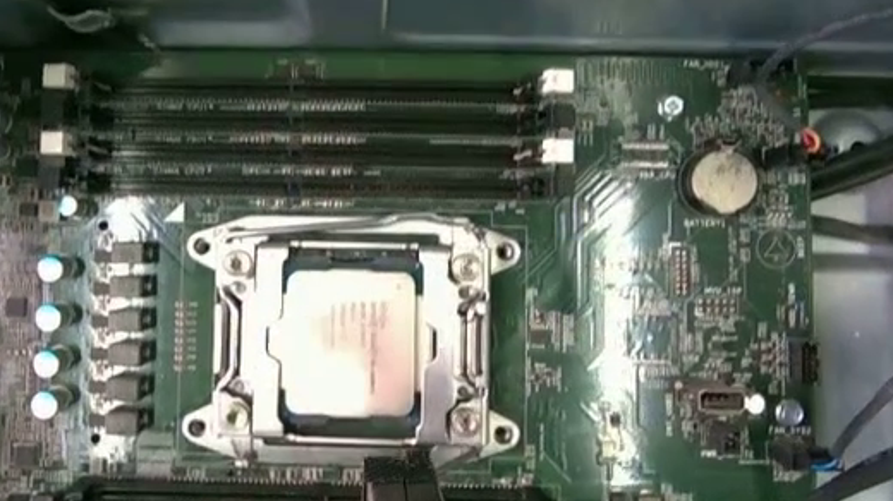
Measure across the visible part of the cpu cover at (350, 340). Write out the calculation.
Actual size ≈ 8.3 cm
Edge pixels: (215, 340), (490, 340)
Apparent size = 490 − 215 = 275 px
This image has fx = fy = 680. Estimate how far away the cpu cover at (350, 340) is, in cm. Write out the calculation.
Distance from the camera = focal length × actual size ÷ apparent size = 680 × 8.3 ÷ 275 = 20.5 cm
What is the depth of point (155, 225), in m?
0.214
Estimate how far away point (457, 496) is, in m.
0.204
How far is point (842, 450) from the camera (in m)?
0.180
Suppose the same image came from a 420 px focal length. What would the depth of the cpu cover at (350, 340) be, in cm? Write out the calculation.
Distance from the camera = focal length × actual size ÷ apparent size = 420 × 8.3 ÷ 275 = 12.7 cm
